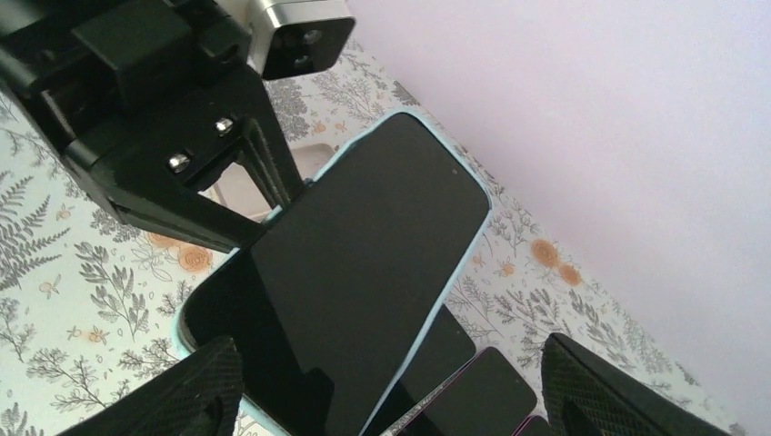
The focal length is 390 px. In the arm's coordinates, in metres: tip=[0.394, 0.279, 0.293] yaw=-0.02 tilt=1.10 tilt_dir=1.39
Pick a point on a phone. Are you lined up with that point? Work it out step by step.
Phone: at (325, 297)
Going straight down, the gripper lands at: (356, 399)
Gap right in the picture ≈ -0.016 m
Gap up in the picture ≈ 0.032 m
Picture right, in the arm's axes = (cos(yaw), sin(yaw)) = (cos(-0.02), sin(-0.02)) = (1.000, -0.020)
Picture up, in the arm's axes = (-sin(yaw), cos(yaw)) = (0.020, 1.000)
Move = gap right × picture right + gap up × picture up = -0.016 × (1.000, -0.020) + 0.032 × (0.020, 1.000) = (-0.015, 0.032) m
Target = tip + move = (0.394, 0.279) + (-0.015, 0.032) = (0.379, 0.311) m
Length of the move = √((-0.015)² + 0.032²) = 0.035 m
Lined up (within 0.02 m)? 0.035 ≥ 0.02, so no
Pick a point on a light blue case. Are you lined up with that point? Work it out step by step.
Light blue case: at (250, 408)
Going straight down, the gripper lands at: (356, 399)
Gap right in the picture ≈ -0.034 m
Gap up in the picture ≈ -0.006 m
Picture right, in the arm's axes = (cos(yaw), sin(yaw)) = (cos(-0.02), sin(-0.02)) = (1.000, -0.020)
Picture up, in the arm's axes = (-sin(yaw), cos(yaw)) = (0.020, 1.000)
Move = gap right × picture right + gap up × picture up = -0.034 × (1.000, -0.020) + (-0.006) × (0.020, 1.000) = (-0.034, -0.005) m
Target = tip + move = (0.394, 0.279) + (-0.034, -0.005) = (0.360, 0.274) m
Length of the move = √((-0.034)² + (-0.005)²) = 0.034 m
Lined up (within 0.02 m)? 0.034 ≥ 0.02, so no
